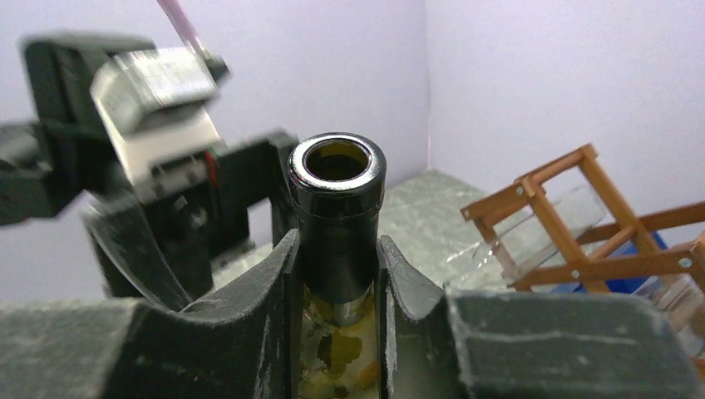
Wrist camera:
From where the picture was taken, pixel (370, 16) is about 72.6 cm away.
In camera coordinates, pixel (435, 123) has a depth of 90.2 cm.
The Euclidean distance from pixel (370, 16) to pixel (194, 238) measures 64.9 cm.
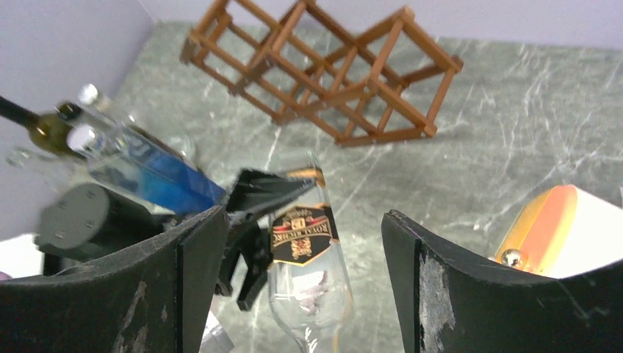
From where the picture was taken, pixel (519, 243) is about 34.8 cm away.
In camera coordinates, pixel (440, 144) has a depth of 58.5 cm.
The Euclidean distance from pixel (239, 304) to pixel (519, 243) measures 30.8 cm.
